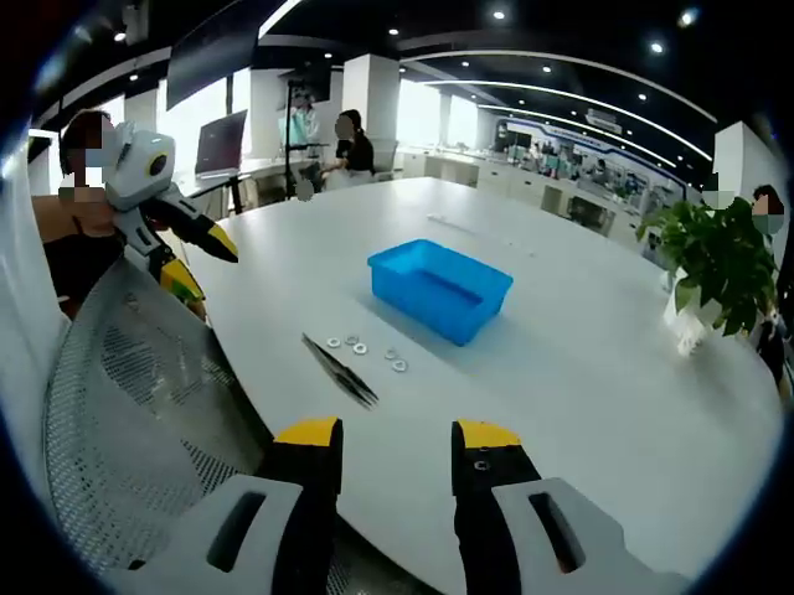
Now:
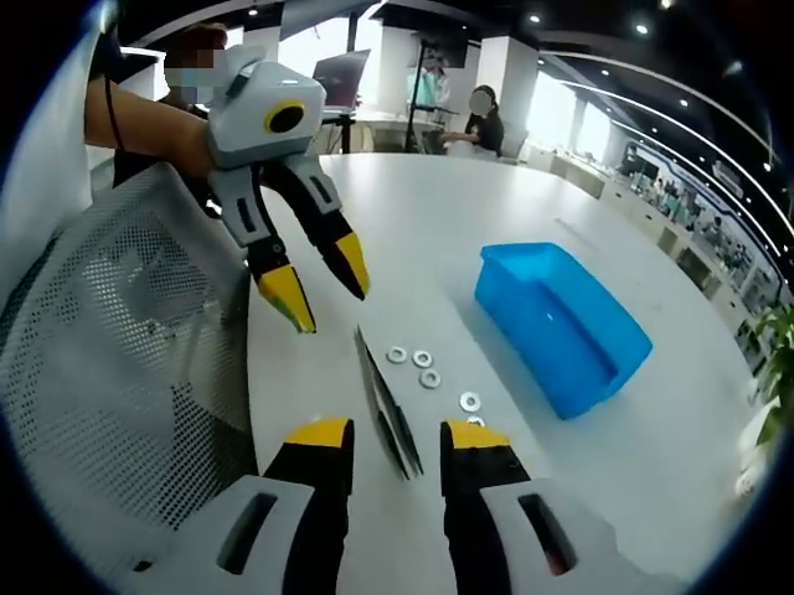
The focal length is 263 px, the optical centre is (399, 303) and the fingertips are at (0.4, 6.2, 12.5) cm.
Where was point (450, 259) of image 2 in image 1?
[348, 274]
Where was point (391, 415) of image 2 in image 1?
[344, 373]
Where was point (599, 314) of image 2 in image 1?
[468, 274]
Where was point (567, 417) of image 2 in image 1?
[463, 343]
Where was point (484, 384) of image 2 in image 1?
[396, 341]
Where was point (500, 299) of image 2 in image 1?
[389, 289]
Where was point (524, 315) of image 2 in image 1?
[410, 294]
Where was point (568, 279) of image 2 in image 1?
[440, 260]
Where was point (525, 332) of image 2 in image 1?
[414, 304]
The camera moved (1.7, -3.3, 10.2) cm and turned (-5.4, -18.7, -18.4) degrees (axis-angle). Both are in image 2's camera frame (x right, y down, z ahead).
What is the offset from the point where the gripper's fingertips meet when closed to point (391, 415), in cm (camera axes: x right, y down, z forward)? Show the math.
Match in image 1: (344, 373)
Lens distortion: small
Corrected for the turn = (344, 373) rotated by (5.4, 18.7, 18.4) degrees = (415, 339)
Shift in y = 339 - 415 = -76 px
Pixels from centre = 339 - 303 = 36 px
Depth = (focal length * move down - pixels from centre * move ahead) / shift = (263 * (-3.3) - 36 * 10.2) / (-76) = (-867.9 - 367.2) / (-76) = -1235.1 / (-76) = 16.3 cm
Right of the camera: about -0.5 cm
Down from the camera: about 7.4 cm
Offset = (right, down, depth) - fingertips = (-0.5, 7.4, 16.3) - (0.4, 6.2, 12.5) = (-0.9, 1.2, 3.8) cm
Between the fingers? no
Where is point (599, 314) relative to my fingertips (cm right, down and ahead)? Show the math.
Match in image 1: (468, 274)
Lens distortion: too large to triangulate
Estimated depth: about 21.6 cm
Right of the camera: about 21.0 cm
Down from the camera: about 1.1 cm
Offset = (right, down, depth) - fingertips = (21.0, 1.1, 21.6) - (0.4, 6.2, 12.5) = (20.6, -5.1, 9.1) cm
Between the fingers? no
